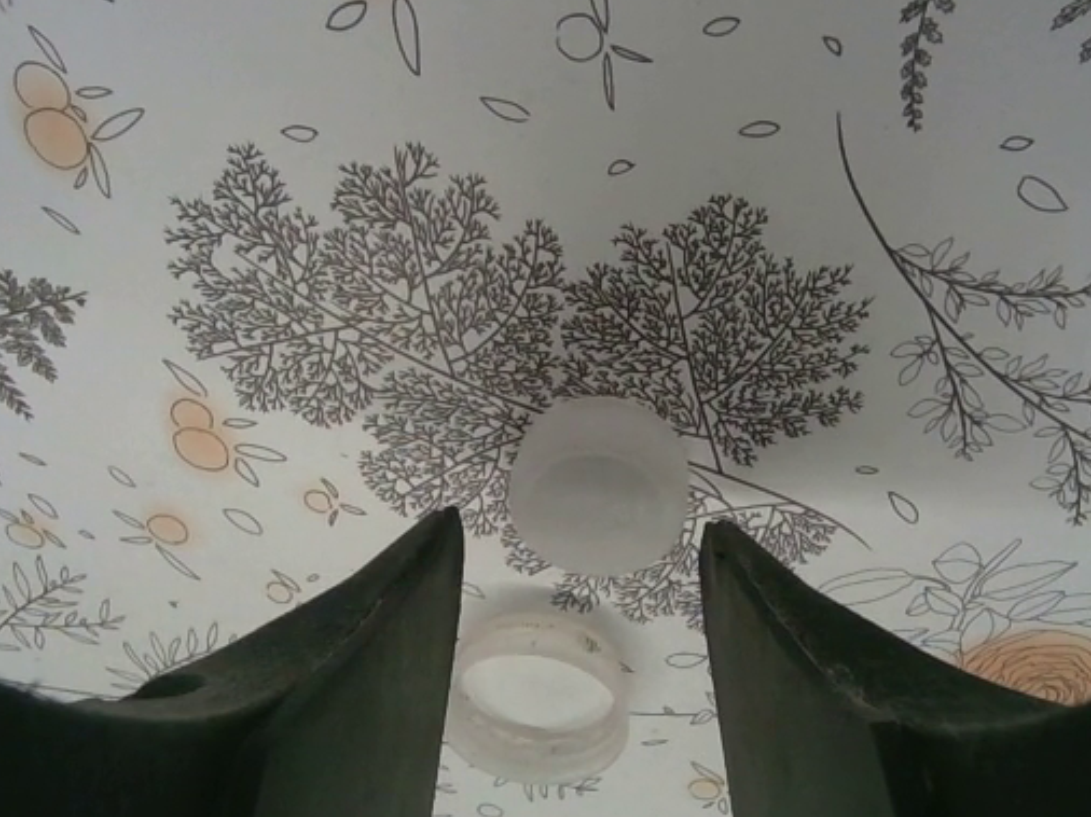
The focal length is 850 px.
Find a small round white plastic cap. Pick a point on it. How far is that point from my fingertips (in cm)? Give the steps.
Where the fingertips would meet: at (580, 537), depth ≈ 14.9 cm
Small round white plastic cap: at (598, 475), depth ≈ 14.8 cm
Forward = object depth - fingertip depth = 14.8 - 14.9 = -0.1 cm
Right of the fingertips ≈ 0.3 cm
Down from the fingertips ≈ -1.1 cm
Straight-line distance = √(forward² + right² + down²) = √((-0.1)² + 0.3² + (-1.1)²) = 1.1 cm
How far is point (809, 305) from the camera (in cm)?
13.9
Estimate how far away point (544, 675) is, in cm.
18.8
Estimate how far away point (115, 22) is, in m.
0.126
